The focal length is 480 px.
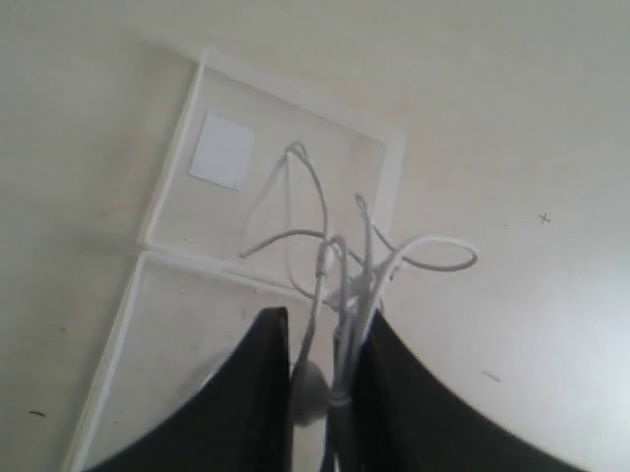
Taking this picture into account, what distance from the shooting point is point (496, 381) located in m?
0.270

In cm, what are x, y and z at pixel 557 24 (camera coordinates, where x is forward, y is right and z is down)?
(35.0, 17.5, -13.6)

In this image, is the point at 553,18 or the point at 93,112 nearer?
the point at 93,112

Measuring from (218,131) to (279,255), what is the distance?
0.212ft

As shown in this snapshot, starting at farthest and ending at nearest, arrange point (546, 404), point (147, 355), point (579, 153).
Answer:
point (579, 153), point (546, 404), point (147, 355)

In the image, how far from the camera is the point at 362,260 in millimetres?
246

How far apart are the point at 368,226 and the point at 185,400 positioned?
0.391 ft

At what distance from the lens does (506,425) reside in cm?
26.8

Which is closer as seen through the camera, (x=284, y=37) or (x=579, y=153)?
(x=284, y=37)

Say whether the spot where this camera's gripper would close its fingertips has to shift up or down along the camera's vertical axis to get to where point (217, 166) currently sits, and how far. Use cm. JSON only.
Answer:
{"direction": "up", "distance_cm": 5.4}

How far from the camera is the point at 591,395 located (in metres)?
0.300

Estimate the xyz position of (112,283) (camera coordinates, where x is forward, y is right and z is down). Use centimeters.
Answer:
(19.6, -8.0, 2.8)

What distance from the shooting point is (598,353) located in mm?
309

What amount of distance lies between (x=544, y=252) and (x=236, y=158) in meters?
0.202

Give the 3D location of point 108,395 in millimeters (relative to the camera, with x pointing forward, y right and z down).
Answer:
(188, -79, 70)

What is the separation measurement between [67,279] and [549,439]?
0.879ft

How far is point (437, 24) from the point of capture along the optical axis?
11.75 inches

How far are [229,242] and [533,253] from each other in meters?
0.191

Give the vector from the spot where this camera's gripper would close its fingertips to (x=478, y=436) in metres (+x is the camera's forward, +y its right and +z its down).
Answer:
(-0.055, 0.020, -0.003)

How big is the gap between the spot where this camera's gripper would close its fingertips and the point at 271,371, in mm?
35

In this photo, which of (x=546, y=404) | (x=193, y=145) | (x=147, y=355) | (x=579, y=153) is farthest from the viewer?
(x=579, y=153)

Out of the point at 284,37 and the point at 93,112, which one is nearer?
the point at 93,112

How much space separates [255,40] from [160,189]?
9.0 centimetres

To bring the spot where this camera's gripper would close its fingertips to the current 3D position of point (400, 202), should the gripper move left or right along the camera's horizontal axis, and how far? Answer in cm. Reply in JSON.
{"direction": "right", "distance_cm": 4.6}

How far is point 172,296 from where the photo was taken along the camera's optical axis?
20.4 centimetres

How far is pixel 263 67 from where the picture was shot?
0.242 meters

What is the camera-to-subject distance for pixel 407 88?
279mm
